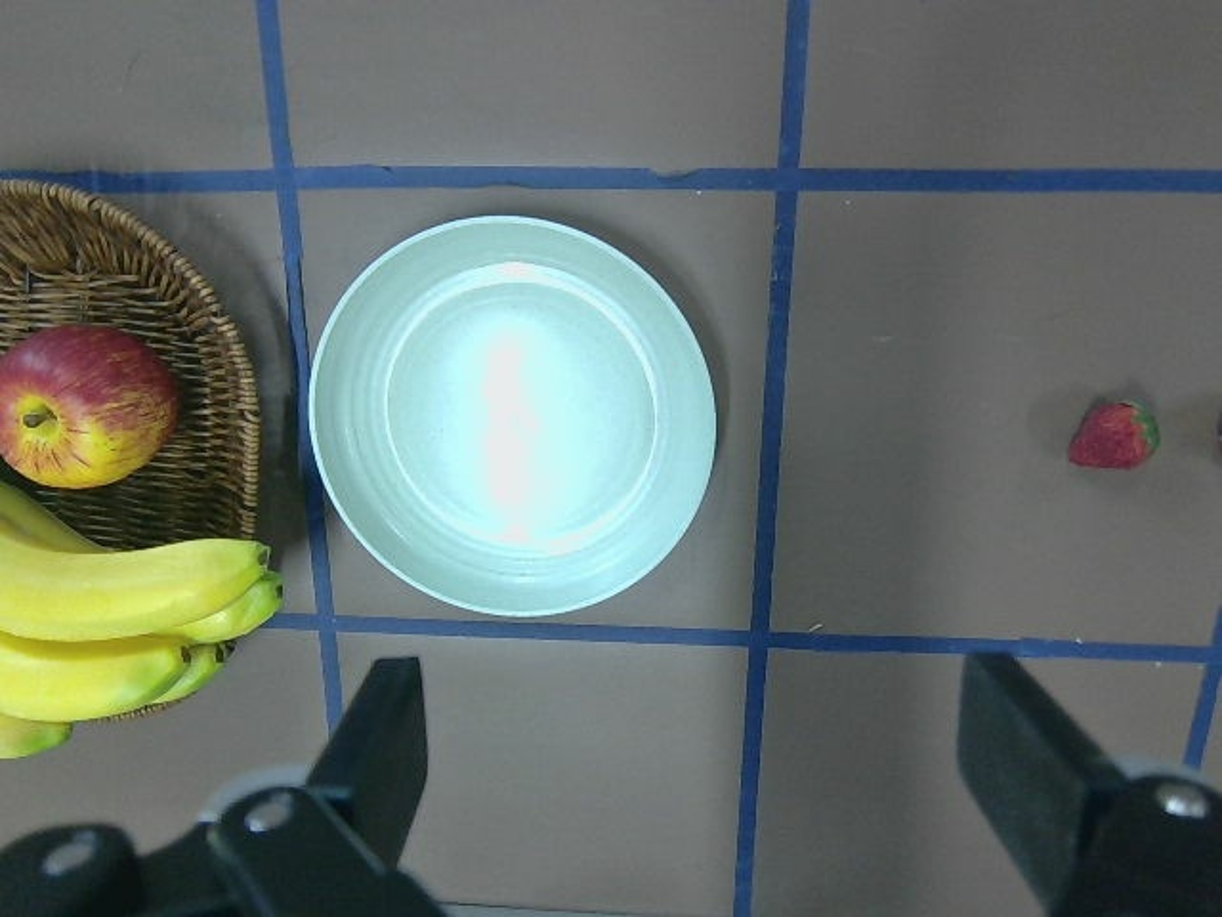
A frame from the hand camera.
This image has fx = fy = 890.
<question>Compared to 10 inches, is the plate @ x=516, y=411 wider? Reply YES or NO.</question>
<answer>NO.</answer>
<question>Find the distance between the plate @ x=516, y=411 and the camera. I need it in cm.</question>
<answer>44.7 centimeters.</answer>
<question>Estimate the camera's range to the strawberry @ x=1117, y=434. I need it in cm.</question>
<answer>41.3 centimeters.</answer>
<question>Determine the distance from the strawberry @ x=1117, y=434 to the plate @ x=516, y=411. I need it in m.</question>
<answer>0.285 meters.</answer>
